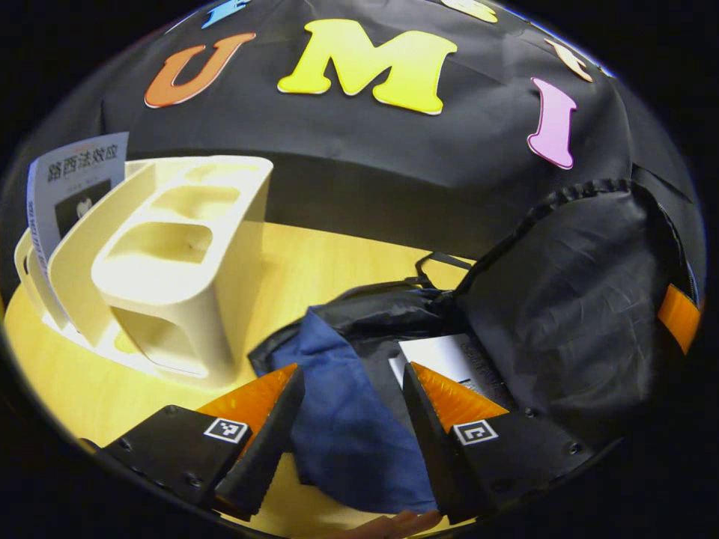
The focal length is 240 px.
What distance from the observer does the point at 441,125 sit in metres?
0.379

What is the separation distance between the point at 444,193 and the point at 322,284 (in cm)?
33.3

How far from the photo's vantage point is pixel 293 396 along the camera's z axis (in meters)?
0.112

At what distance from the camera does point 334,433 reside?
0.146 m

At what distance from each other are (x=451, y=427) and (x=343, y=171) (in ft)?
1.544

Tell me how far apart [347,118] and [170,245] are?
16.22 inches

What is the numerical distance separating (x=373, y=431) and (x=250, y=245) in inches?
9.05

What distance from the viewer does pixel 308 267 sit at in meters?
0.387

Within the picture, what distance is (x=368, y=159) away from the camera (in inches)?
16.57

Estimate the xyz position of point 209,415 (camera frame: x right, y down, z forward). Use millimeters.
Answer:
(-59, 65, 62)

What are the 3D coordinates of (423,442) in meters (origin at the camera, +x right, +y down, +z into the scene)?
(0.029, 0.087, 0.077)

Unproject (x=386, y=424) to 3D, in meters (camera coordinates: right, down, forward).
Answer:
(0.024, 0.150, 0.161)

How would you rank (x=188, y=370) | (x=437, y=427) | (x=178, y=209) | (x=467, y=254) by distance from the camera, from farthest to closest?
(x=467, y=254)
(x=178, y=209)
(x=188, y=370)
(x=437, y=427)

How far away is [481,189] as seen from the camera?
447 mm

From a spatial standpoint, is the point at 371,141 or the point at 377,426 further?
the point at 371,141

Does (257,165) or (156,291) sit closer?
(156,291)

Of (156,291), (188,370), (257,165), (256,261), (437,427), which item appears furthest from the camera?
(256,261)

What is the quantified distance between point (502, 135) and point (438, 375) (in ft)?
1.769

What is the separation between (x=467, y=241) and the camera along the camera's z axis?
549mm

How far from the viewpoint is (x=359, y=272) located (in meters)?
0.416

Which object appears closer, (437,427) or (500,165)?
(437,427)

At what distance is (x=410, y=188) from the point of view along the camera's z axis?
0.455m
